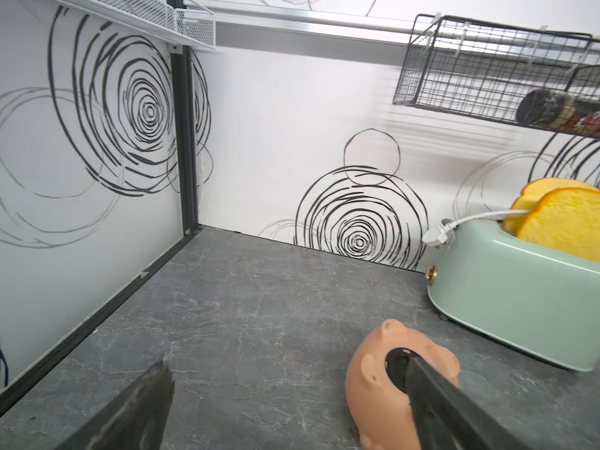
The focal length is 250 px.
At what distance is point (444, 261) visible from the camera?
0.46 meters

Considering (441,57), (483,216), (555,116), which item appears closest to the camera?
(555,116)

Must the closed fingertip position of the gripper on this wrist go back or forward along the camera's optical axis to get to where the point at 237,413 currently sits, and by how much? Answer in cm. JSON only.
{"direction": "forward", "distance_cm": 17.8}

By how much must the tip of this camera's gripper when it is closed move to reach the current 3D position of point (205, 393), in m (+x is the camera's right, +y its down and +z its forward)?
(-0.105, 0.132, 0.190)

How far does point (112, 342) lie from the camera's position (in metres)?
0.32

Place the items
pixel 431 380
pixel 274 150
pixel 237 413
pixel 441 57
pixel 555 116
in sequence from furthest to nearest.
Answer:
pixel 274 150 > pixel 441 57 > pixel 555 116 > pixel 237 413 > pixel 431 380

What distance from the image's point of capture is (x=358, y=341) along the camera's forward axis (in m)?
0.39

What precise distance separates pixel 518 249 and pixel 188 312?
1.614ft

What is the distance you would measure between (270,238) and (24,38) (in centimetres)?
51.1

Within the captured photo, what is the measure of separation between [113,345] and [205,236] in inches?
11.56

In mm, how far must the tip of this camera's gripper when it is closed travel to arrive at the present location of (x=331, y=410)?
253

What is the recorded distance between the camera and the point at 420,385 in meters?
0.09

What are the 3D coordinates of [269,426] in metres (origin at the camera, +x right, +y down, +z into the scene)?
(-0.034, 0.204, 0.268)

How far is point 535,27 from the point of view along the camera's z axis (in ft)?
1.42

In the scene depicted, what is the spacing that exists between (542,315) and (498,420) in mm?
153

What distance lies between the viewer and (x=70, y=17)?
1.000 ft

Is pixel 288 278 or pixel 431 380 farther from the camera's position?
pixel 288 278

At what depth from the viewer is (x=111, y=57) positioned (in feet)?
1.21

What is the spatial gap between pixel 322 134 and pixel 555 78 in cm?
39.3

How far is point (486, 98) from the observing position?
484mm

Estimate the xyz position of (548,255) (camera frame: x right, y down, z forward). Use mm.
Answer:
(336, 38, 358)

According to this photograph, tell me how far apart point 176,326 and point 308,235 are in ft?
1.22

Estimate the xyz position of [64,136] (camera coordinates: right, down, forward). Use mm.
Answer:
(-314, -110, 320)

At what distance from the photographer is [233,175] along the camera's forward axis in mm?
622

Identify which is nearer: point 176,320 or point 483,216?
point 176,320

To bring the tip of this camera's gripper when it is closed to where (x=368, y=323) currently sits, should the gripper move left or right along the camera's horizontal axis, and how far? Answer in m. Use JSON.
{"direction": "right", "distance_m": 0.118}

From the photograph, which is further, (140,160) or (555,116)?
(140,160)
